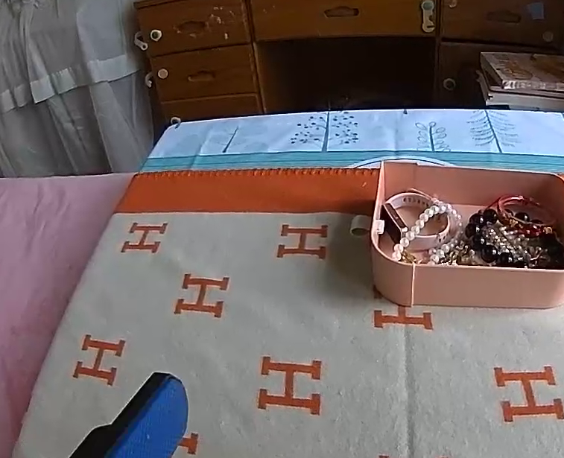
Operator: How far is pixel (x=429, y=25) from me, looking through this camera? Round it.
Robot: 106 centimeters
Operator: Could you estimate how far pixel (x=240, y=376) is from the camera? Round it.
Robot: 34 centimeters
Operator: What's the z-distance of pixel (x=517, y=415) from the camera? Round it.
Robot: 26 centimeters
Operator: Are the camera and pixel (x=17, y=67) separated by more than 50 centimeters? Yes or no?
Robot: Yes
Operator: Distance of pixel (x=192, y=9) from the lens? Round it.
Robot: 116 centimeters
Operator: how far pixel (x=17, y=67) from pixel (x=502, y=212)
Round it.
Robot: 148 centimeters
